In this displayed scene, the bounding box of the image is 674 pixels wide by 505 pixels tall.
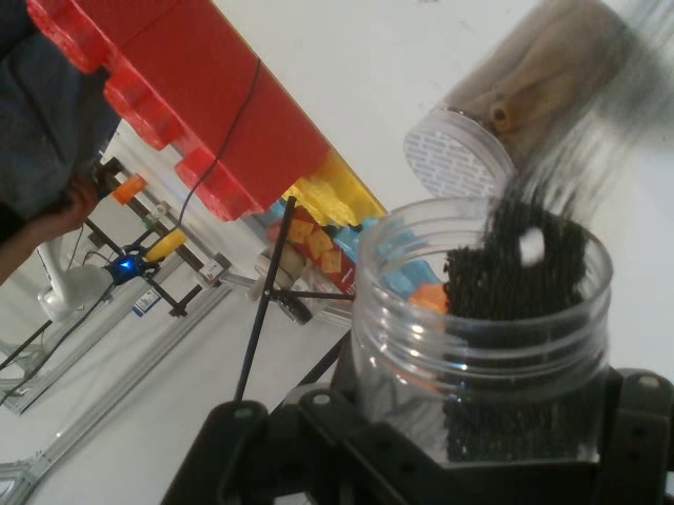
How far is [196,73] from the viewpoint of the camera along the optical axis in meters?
0.89

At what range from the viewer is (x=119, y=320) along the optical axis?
3.34 m

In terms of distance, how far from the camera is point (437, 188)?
0.35 m

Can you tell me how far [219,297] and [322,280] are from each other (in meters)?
1.59

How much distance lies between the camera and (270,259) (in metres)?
1.15

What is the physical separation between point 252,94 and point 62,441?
2.17 m

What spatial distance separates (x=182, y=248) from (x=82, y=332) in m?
1.52

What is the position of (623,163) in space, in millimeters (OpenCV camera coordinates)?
(181, -56, 412)

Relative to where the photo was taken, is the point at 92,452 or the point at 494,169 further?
the point at 92,452

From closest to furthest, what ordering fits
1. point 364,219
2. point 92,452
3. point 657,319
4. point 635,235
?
1. point 635,235
2. point 657,319
3. point 364,219
4. point 92,452

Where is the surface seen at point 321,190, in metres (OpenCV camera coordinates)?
(-0.031, -0.097, 1.026)

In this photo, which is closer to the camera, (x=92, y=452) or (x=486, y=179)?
(x=486, y=179)

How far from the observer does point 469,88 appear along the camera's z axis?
0.33 meters

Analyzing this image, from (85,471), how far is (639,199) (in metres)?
2.42

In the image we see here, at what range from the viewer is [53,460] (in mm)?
2561

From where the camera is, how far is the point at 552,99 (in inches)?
12.81

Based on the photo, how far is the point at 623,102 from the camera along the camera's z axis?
375 millimetres

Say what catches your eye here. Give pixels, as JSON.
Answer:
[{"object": "jar", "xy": [479, 336]}]
